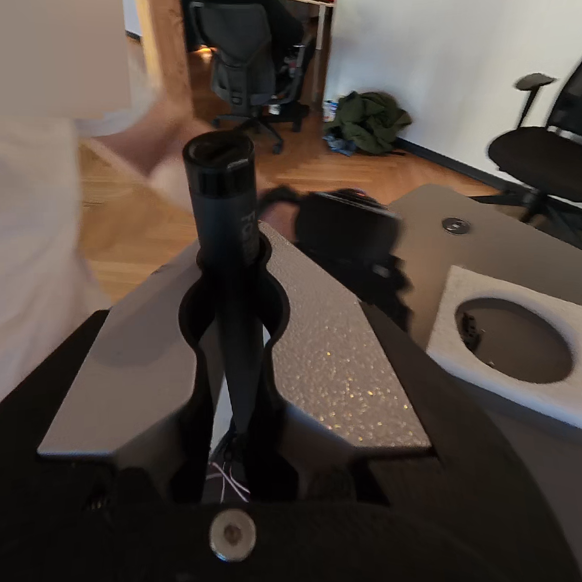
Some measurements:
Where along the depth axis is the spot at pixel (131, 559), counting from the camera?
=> 4.8 centimeters
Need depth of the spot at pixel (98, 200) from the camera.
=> 222.1 centimeters
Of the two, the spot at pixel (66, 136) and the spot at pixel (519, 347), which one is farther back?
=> the spot at pixel (519, 347)
